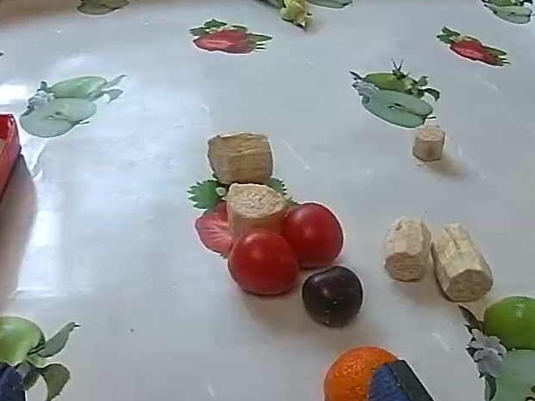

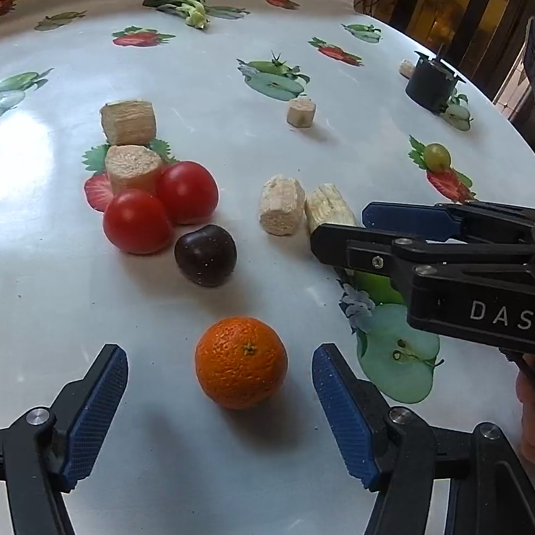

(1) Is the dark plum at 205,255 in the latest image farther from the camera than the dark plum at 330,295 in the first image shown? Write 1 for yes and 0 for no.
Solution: 0
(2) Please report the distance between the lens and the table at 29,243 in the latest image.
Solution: Roughly 6.4in
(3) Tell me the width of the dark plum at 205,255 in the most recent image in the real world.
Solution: Roughly 1.1in
